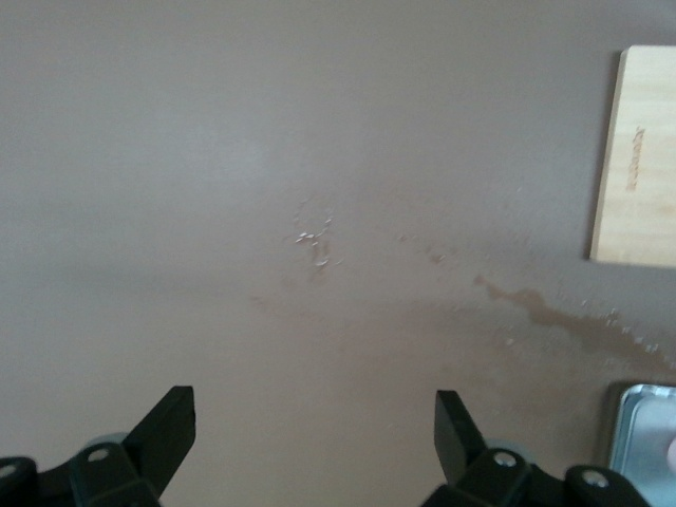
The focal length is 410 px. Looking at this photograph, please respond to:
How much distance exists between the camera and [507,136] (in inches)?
19.02

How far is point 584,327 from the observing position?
0.505 metres

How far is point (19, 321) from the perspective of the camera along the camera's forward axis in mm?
578

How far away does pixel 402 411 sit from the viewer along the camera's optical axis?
54.2 cm

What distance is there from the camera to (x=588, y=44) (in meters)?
0.462

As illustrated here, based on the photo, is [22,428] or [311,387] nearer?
[311,387]

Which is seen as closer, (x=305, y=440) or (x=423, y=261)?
(x=423, y=261)

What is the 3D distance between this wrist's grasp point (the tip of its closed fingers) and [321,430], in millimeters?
430

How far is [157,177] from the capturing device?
0.531 m

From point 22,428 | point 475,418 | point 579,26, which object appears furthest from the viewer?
point 22,428

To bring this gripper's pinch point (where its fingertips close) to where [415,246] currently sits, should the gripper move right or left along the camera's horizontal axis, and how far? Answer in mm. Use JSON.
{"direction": "right", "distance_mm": 103}

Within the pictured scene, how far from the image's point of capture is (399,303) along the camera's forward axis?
0.523 meters

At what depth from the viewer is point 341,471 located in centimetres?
56.3

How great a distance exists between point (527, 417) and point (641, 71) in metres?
0.433

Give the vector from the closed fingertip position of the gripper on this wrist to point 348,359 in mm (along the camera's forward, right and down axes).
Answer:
(376, 19, 72)

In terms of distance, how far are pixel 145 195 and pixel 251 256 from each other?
0.532ft

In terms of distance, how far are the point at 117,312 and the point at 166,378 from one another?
4.49 inches

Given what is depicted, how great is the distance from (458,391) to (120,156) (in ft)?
1.760

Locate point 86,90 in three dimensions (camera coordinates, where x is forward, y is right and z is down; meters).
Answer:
(0.523, -0.329, -0.217)

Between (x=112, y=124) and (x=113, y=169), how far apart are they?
0.058m

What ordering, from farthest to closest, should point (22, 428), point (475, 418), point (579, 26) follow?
1. point (22, 428)
2. point (475, 418)
3. point (579, 26)

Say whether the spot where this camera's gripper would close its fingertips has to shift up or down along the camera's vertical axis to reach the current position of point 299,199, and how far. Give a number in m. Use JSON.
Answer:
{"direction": "up", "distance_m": 0.137}

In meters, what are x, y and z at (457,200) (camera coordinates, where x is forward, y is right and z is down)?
(0.499, 0.142, -0.071)

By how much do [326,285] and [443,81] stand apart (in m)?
0.285

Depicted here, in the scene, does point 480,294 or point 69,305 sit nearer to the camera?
point 480,294

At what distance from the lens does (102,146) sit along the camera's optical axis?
532mm

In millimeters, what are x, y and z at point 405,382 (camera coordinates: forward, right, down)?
(537, 84, 164)
